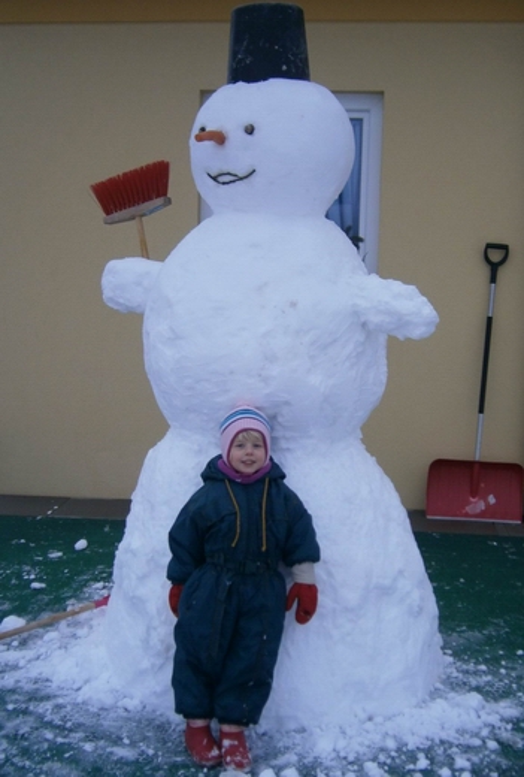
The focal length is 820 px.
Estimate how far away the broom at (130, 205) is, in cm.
296.5
